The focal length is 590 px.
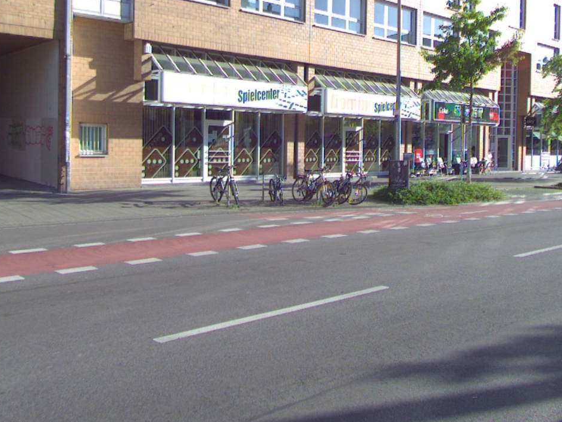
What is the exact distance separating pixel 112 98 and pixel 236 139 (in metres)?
5.55

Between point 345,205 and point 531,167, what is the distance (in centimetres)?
2641

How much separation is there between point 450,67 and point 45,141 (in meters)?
13.8

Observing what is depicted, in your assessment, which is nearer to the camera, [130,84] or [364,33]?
[130,84]

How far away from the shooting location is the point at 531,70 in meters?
37.1

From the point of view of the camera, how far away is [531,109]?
3743 cm

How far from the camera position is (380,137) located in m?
28.4

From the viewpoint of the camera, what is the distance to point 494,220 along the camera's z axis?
44.1ft

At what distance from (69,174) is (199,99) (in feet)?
15.9

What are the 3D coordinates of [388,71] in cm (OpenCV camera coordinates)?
(498, -623, 2722)

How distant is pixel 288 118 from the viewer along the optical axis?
78.8ft

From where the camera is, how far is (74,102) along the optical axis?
699 inches

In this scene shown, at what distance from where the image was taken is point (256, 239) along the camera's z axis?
10.2 metres

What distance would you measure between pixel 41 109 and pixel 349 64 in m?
13.1

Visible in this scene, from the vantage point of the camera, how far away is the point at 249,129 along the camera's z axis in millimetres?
22980

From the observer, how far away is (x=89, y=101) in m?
18.1

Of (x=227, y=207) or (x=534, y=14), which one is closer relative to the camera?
(x=227, y=207)

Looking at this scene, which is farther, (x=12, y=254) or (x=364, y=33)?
(x=364, y=33)

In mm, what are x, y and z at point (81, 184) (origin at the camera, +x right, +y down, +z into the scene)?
(-6248, -794, 18203)

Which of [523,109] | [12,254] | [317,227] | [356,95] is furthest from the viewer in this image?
[523,109]

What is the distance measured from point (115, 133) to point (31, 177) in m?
3.01

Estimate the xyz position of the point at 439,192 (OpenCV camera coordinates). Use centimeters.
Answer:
(498, -59, 1894)

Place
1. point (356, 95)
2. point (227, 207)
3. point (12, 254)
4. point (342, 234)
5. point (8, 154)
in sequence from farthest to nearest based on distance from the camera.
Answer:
point (356, 95) > point (8, 154) > point (227, 207) > point (342, 234) > point (12, 254)
